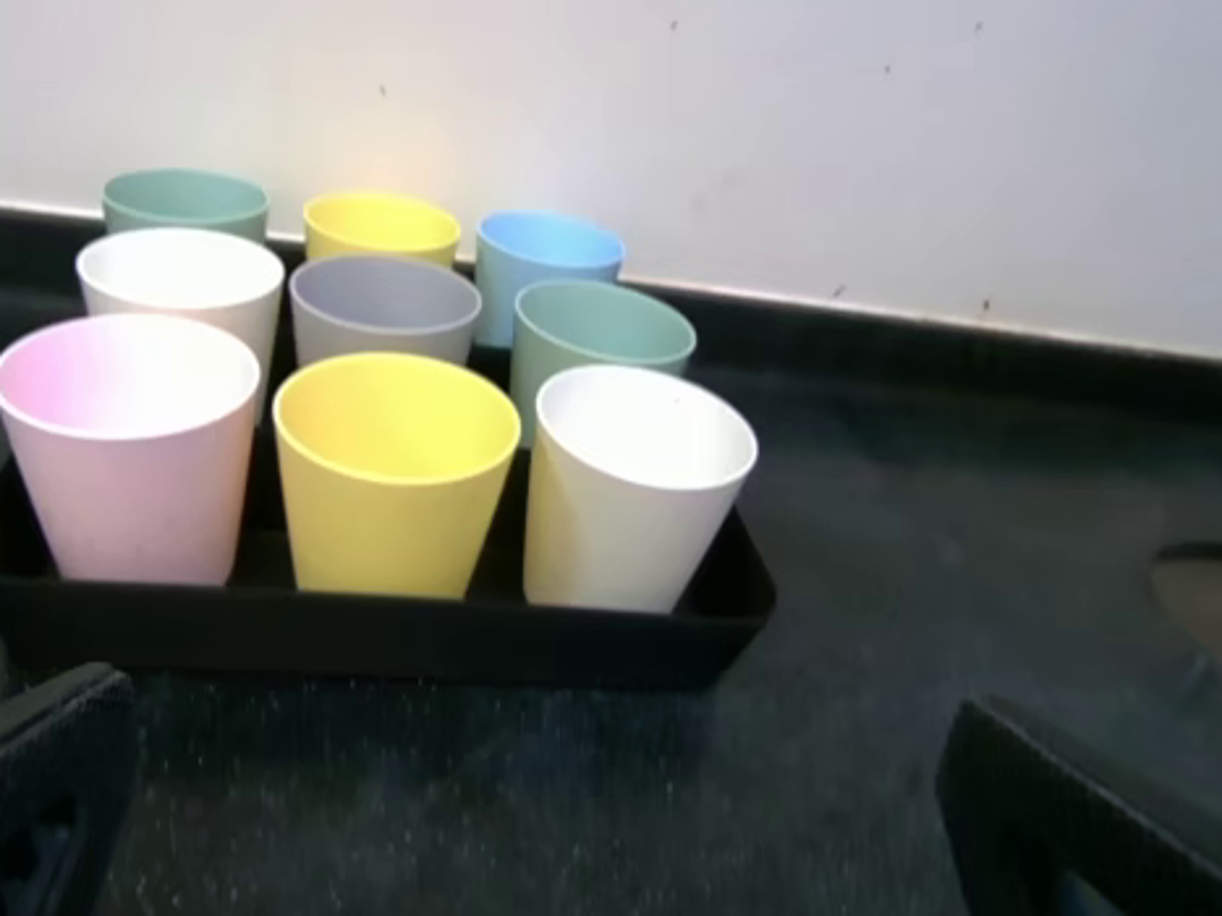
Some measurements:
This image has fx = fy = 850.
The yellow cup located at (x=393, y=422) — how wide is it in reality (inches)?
2.6 in
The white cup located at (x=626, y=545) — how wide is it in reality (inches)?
2.5 in
